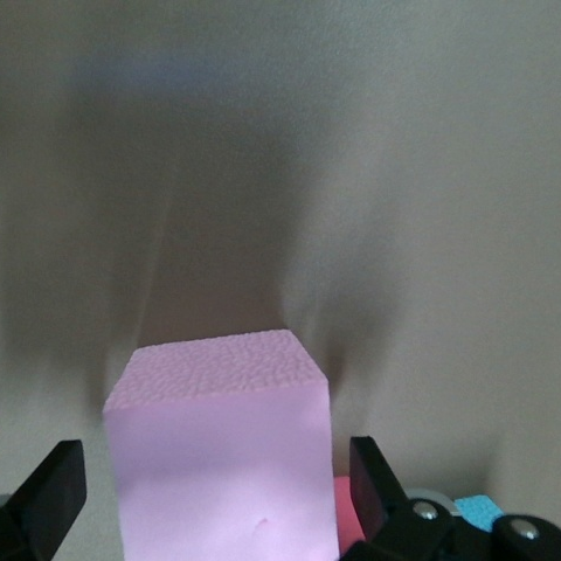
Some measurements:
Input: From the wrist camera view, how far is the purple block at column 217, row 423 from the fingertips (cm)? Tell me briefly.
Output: The purple block at column 217, row 423 sits 5.1 centimeters from the gripper's fingertips.
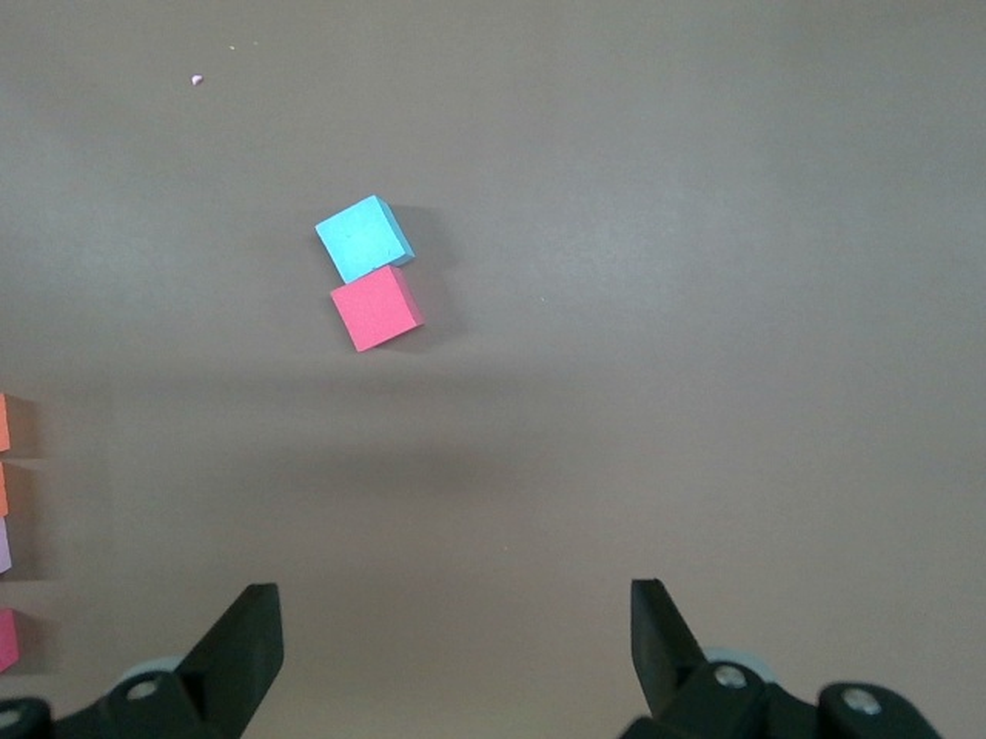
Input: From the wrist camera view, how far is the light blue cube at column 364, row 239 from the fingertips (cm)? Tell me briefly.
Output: The light blue cube at column 364, row 239 sits 41.6 centimeters from the gripper's fingertips.
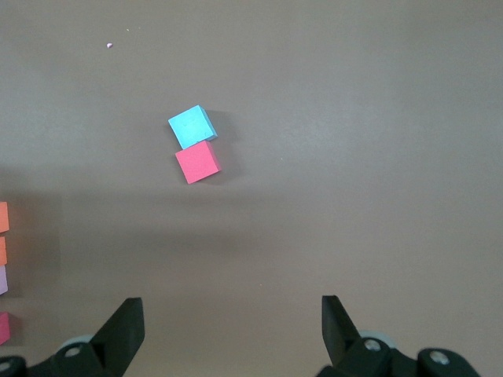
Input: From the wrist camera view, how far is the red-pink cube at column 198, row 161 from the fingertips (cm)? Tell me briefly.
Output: The red-pink cube at column 198, row 161 sits 39.9 centimeters from the gripper's fingertips.
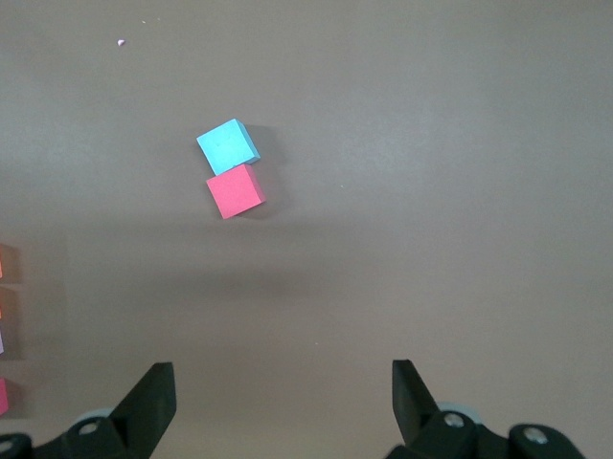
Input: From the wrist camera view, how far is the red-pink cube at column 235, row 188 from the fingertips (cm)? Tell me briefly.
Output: The red-pink cube at column 235, row 188 sits 38.3 centimeters from the gripper's fingertips.
